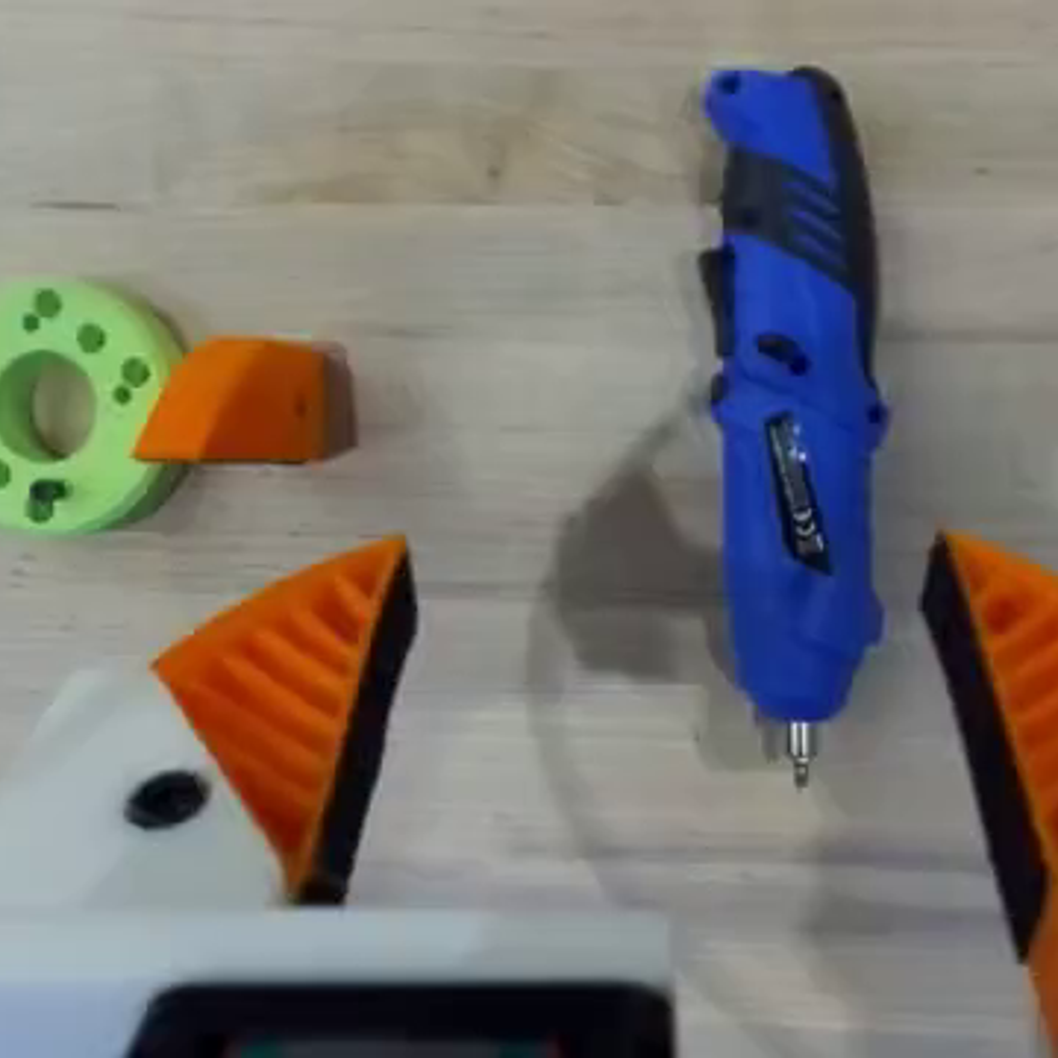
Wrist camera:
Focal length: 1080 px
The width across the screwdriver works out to 5.3 centimeters.
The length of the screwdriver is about 19.9 centimeters.
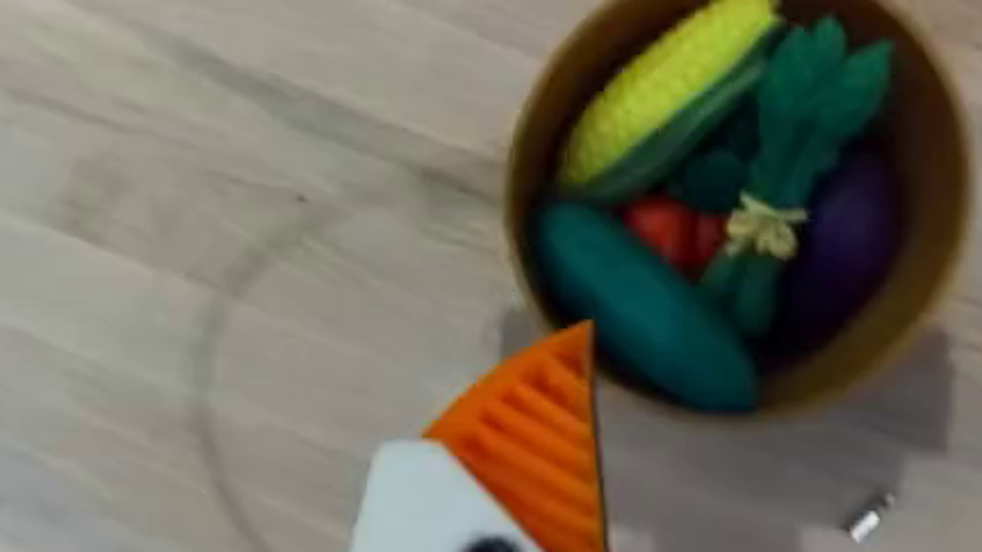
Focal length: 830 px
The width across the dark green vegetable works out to 3.6 centimeters.
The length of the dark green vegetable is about 9.5 centimeters.
